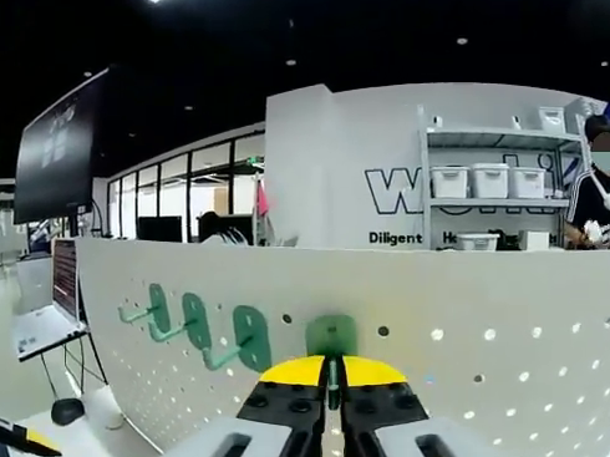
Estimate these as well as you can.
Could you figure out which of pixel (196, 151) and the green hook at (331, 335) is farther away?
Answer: Pixel (196, 151)
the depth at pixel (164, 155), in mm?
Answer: Around 4553 mm
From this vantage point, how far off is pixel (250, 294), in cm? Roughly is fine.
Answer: Around 15 cm
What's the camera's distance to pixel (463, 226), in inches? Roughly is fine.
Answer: Around 83 in
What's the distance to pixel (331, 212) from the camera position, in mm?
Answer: Around 2697 mm
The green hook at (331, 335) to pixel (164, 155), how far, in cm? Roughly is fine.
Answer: Around 546 cm
